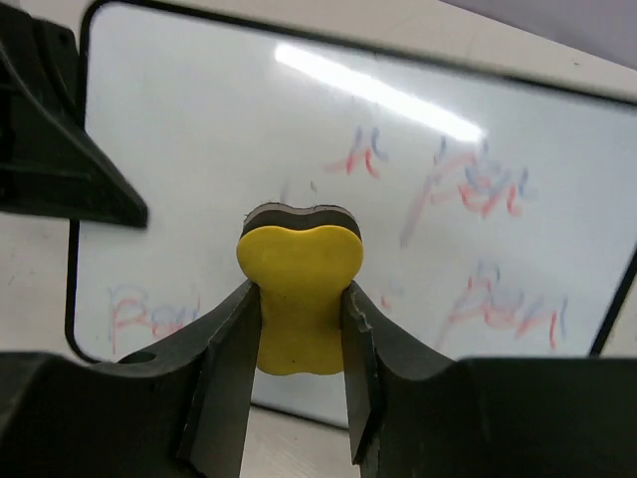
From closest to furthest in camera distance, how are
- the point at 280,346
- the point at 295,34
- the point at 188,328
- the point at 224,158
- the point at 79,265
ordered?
the point at 188,328 < the point at 280,346 < the point at 295,34 < the point at 224,158 < the point at 79,265

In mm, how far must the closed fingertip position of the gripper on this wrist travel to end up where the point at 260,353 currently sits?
30

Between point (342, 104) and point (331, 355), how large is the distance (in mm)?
113

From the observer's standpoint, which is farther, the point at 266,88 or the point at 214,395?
the point at 266,88

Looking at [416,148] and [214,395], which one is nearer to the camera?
[214,395]

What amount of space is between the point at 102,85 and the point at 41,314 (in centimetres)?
33.7

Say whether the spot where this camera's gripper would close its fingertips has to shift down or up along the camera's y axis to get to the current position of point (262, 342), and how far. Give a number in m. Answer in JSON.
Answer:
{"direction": "down", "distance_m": 0.020}

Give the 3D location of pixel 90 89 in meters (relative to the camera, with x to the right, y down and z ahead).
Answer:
(-0.121, -0.083, 0.205)

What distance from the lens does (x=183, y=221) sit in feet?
0.723

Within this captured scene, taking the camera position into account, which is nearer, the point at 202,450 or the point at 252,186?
the point at 202,450

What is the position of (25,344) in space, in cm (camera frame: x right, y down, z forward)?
(-31.9, 10.8, 41.9)

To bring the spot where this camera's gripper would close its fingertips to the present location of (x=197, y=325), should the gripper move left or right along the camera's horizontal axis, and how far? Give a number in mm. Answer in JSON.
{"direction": "left", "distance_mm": 25}

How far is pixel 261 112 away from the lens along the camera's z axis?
7.61 inches

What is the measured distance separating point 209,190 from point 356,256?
0.115 metres

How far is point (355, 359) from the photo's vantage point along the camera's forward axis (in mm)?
94

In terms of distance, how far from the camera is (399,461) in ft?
0.200

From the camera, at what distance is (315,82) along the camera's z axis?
0.600ft

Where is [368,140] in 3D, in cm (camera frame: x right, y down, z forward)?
(2.4, -5.0, 18.6)

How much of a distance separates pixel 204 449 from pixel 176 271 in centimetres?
16.8

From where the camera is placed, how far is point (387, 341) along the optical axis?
89mm

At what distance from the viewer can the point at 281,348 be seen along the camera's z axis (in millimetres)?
150

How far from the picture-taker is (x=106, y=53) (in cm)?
20.0

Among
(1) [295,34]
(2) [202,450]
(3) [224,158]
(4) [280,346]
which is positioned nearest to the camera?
(2) [202,450]

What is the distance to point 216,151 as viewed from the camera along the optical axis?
20.6 cm

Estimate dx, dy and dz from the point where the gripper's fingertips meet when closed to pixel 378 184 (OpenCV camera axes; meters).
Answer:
(0.036, -0.046, 0.042)

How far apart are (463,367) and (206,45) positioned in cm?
20.2

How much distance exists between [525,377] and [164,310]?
237mm
